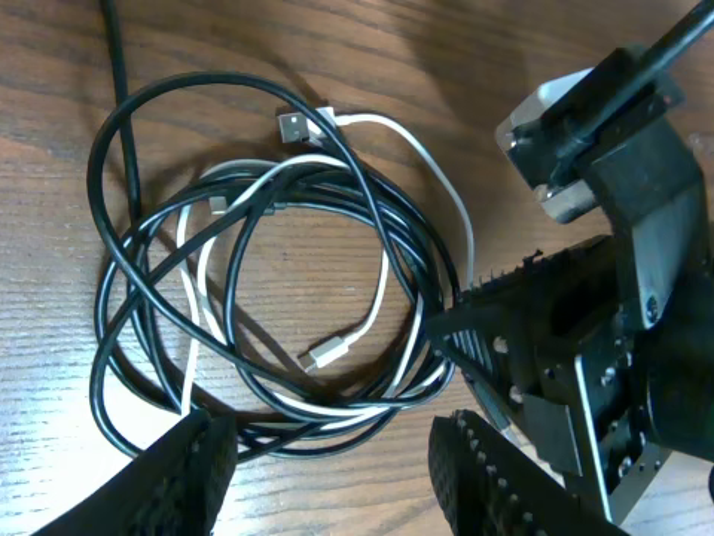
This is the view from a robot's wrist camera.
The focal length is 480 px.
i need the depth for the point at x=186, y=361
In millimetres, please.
Depth: 210 mm.

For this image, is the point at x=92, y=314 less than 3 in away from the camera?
No.

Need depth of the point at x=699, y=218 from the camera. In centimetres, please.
About 15.2 cm.

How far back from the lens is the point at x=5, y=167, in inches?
It's 6.6 in away.

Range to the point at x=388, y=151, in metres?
The camera is 0.241 m from the point at x=388, y=151.

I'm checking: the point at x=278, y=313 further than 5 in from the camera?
Yes.

